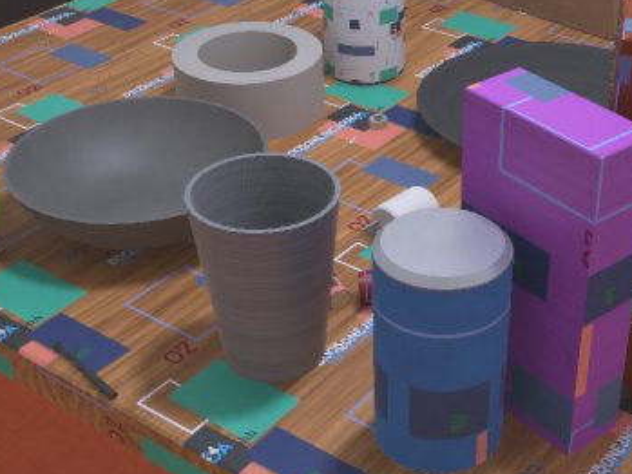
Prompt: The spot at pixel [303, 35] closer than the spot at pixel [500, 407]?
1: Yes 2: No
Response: 2

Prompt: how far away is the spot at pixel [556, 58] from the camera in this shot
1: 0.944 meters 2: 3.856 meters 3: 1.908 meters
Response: 1

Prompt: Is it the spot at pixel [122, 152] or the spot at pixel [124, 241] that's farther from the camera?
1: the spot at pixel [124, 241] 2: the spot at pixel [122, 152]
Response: 2

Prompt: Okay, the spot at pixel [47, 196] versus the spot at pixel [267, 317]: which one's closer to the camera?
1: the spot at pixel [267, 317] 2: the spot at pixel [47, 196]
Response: 1

